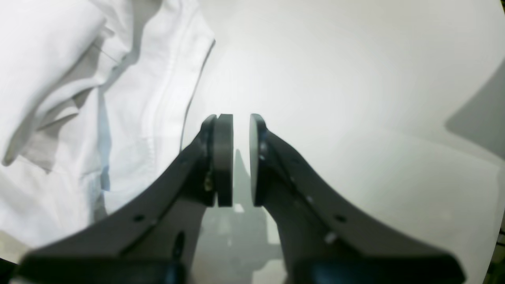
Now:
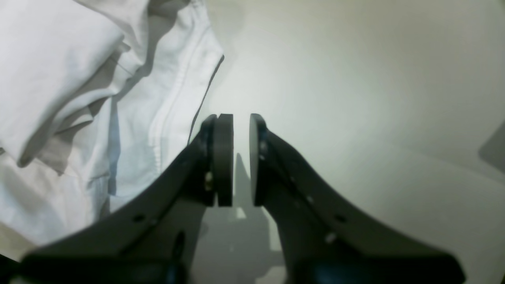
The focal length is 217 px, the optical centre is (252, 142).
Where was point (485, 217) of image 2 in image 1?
[451, 190]
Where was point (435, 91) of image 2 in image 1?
[400, 64]
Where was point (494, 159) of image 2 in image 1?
[459, 132]
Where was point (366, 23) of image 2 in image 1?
out of view
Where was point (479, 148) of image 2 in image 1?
[444, 121]
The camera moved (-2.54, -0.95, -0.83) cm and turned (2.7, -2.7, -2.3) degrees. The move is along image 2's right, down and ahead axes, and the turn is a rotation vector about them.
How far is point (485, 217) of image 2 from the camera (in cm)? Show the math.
In image 1: (451, 190)
Lens distortion: too large to triangulate
Depth by eye ≈ 21.5 cm
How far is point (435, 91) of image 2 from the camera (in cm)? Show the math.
In image 1: (400, 64)
Lens distortion: small
With the camera's turn undone = (400, 64) rotated by (-2.7, 2.7, 2.3) degrees = (416, 79)
Shift in x = 416 - 435 = -19 px
Pixels from centre = 416 - 252 = 164 px
Depth = (focal length * move right - pixels from centre * move ahead) / shift = (217 * (-2.54) - 164 * (-0.83)) / (-19) = (-551.18 - (-136.12)) / (-19) = -415.06 / (-19) = 21.8 cm
